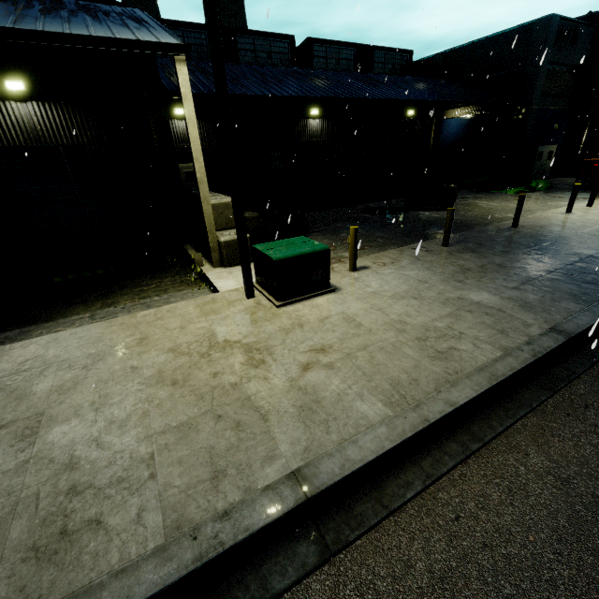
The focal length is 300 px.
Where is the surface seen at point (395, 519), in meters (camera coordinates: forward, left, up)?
(2.90, -0.93, -2.13)

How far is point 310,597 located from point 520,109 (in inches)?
1167

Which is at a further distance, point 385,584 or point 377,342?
point 377,342

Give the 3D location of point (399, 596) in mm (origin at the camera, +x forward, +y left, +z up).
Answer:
(2404, -800, -2386)

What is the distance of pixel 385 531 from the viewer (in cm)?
282

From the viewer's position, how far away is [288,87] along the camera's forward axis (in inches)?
616

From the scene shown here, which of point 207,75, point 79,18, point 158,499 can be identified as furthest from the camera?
point 207,75

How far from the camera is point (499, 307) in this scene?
19.6 feet

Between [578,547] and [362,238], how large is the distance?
1013cm

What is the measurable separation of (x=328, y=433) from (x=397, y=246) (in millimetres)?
8319

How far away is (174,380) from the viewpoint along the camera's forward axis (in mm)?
4500

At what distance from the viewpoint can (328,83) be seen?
58.0 ft

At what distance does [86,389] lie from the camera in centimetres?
442

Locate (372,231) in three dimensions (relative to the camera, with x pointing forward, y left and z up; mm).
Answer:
(12500, -3066, 2832)

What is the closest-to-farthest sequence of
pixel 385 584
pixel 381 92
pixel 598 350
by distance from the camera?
pixel 385 584 → pixel 598 350 → pixel 381 92

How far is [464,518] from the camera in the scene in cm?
288

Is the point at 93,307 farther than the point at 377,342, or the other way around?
the point at 93,307

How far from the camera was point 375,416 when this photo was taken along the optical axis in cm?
369

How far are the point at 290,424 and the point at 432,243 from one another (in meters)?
8.55

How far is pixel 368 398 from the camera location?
157 inches

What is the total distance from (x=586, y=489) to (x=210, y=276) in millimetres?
8624

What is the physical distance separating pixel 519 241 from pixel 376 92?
44.7 feet

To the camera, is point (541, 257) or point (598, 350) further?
point (541, 257)
